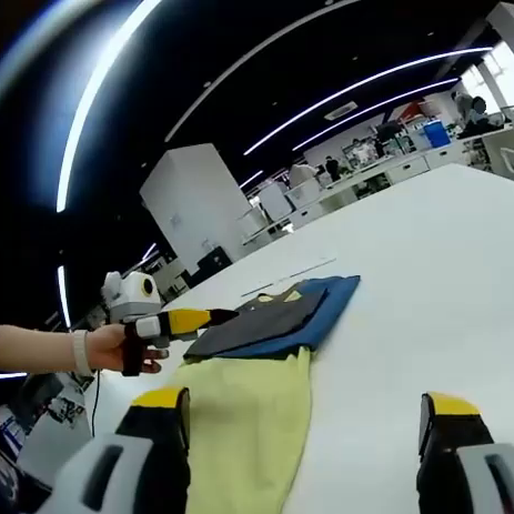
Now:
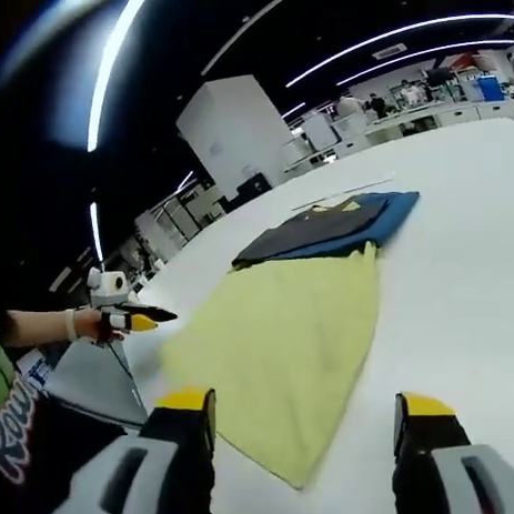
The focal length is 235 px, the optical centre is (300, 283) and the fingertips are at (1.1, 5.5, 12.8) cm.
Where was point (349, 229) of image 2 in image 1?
[287, 327]
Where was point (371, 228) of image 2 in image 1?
[307, 326]
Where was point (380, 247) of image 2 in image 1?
[314, 350]
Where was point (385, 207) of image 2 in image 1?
[324, 297]
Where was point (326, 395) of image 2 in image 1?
[262, 509]
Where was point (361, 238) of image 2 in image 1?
[295, 342]
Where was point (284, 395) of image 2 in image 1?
[226, 501]
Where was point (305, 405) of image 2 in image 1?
out of view
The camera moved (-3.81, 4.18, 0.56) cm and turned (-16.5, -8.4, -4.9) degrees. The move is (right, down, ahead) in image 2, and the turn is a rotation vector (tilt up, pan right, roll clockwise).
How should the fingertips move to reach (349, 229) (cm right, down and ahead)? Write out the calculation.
Same point in image 1: (287, 327)
Lens distortion: too large to triangulate
Estimated depth ≈ 31.3 cm
Right of the camera ≈ 6.7 cm
Down from the camera ≈ -7.5 cm
Offset = (right, down, depth) − fingertips = (6.7, -7.5, 31.3) − (1.1, 5.5, 12.8) = (5.6, -13.0, 18.5) cm
Between the fingers? no
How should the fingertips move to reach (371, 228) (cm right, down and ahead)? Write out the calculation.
Same point in image 1: (307, 326)
Lens distortion: too large to triangulate
Estimated depth ≈ 27.5 cm
Right of the camera ≈ 8.7 cm
Down from the camera ≈ -6.8 cm
Offset = (right, down, depth) − fingertips = (8.7, -6.8, 27.5) − (1.1, 5.5, 12.8) = (7.6, -12.3, 14.7) cm
Between the fingers? no
